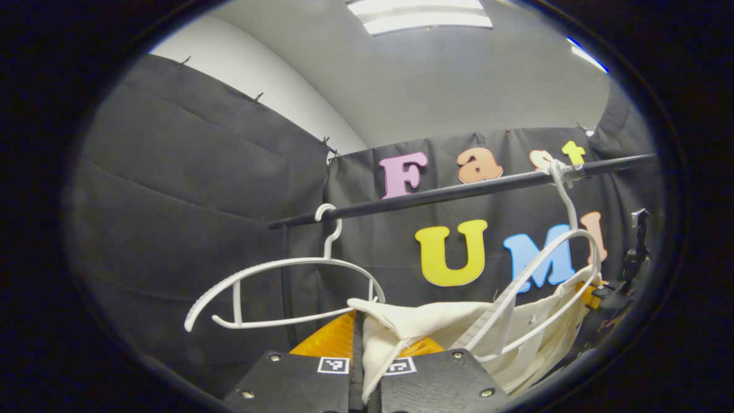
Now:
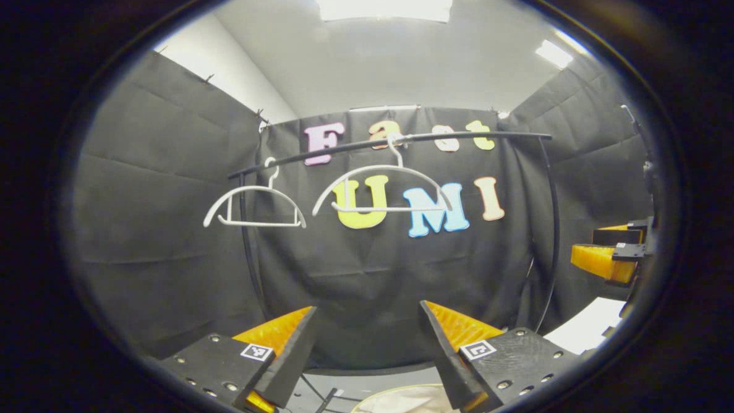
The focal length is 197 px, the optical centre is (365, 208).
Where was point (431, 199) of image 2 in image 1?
[536, 247]
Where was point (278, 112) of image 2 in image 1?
[347, 140]
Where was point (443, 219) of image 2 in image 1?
[549, 270]
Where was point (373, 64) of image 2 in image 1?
[440, 87]
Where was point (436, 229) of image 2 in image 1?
[539, 283]
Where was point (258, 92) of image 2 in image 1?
[321, 117]
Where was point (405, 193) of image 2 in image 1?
[507, 241]
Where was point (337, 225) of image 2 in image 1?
[421, 281]
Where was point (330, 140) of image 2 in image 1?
[411, 173]
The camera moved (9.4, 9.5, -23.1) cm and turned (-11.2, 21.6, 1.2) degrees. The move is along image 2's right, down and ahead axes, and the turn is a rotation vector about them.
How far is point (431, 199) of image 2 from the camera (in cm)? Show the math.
Match in image 1: (536, 247)
Lens distortion: too large to triangulate
Depth: about 103.5 cm
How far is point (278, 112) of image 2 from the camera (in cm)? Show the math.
Match in image 1: (347, 140)
Lens distortion: too large to triangulate
Depth: about 209.8 cm
